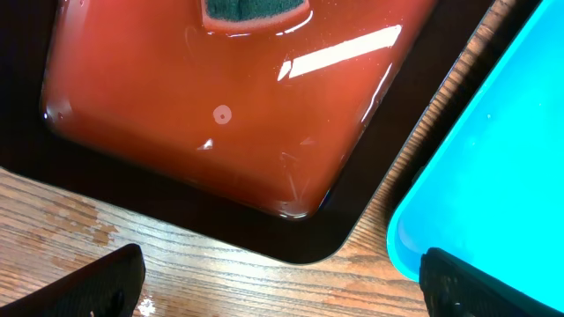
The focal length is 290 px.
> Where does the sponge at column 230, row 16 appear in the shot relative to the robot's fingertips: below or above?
In the shot, the sponge at column 230, row 16 is above the robot's fingertips.
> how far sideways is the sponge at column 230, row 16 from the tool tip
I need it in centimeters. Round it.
Looks like 3 cm to the left.
